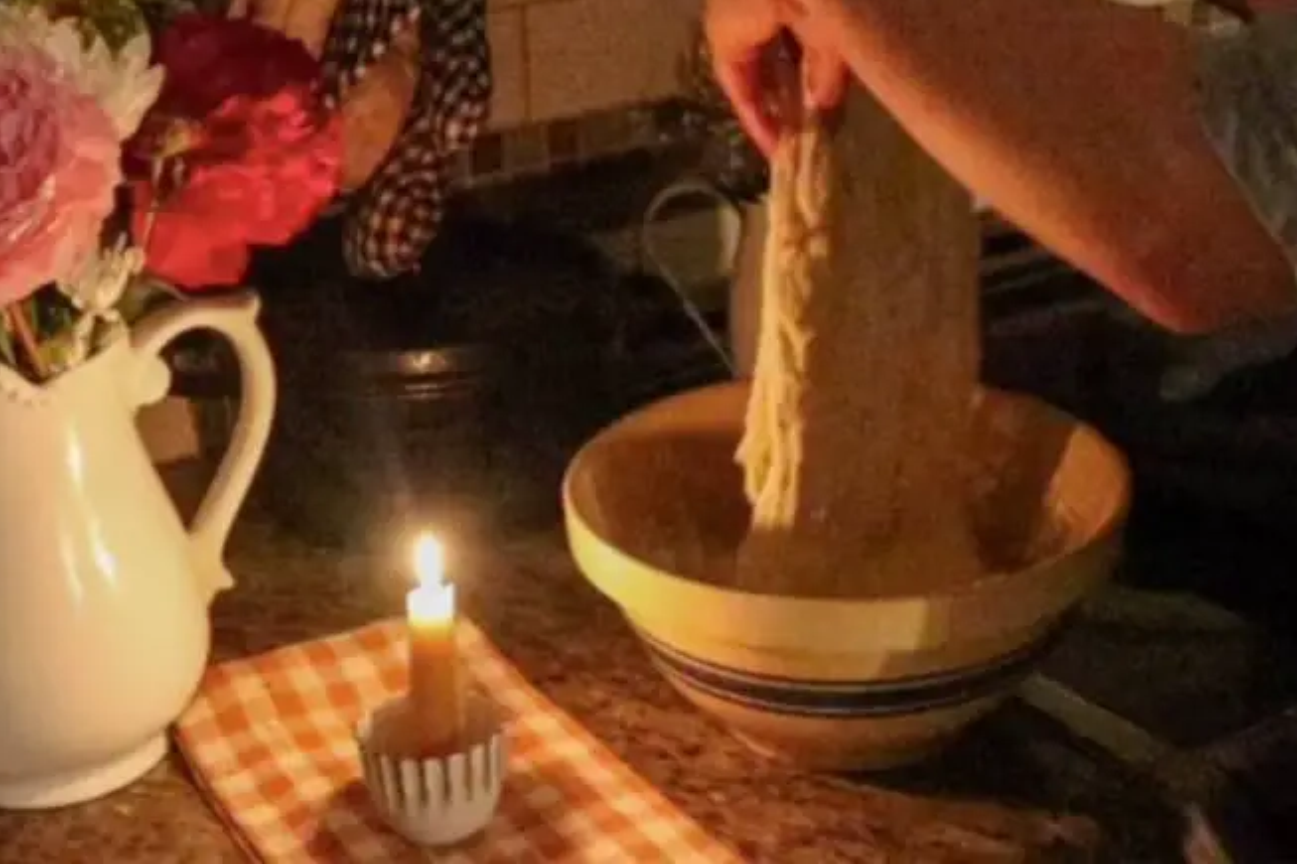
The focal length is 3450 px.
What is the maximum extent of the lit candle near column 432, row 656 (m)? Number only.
0.10
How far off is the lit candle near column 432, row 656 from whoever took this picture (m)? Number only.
1.60
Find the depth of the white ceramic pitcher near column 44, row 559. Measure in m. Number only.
1.62
